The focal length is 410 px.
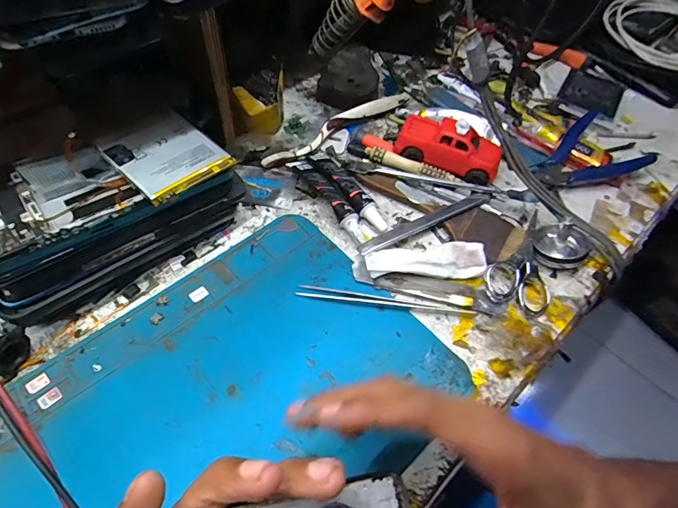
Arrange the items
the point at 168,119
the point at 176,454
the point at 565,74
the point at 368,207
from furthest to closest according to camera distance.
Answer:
the point at 565,74
the point at 368,207
the point at 168,119
the point at 176,454

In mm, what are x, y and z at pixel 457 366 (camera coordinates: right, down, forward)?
(80, 77, 282)

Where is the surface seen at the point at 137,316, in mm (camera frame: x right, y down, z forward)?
(-145, 45, 284)

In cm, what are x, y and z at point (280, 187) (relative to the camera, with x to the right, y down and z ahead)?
(-5.3, -6.0, 36.4)

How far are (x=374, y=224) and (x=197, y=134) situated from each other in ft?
0.507

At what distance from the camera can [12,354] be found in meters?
0.251

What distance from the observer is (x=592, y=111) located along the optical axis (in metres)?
0.448

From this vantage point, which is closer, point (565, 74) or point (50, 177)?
point (50, 177)

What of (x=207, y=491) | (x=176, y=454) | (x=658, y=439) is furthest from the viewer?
(x=658, y=439)

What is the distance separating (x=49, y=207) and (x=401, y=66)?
1.331 ft

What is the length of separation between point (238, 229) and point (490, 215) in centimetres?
21.5

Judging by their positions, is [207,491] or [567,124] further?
[567,124]

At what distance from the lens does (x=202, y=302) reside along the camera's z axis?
29.5 centimetres

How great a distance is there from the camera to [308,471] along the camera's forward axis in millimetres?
142

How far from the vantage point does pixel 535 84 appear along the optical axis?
0.483 meters

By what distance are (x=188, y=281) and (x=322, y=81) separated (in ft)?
0.823

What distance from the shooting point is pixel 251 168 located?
371mm

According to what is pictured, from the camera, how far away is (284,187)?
0.364 meters

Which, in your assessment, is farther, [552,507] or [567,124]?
[567,124]

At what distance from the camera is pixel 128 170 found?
25.4 centimetres

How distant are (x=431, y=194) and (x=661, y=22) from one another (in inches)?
16.60

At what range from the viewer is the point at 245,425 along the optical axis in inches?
9.89

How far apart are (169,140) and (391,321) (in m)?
0.202
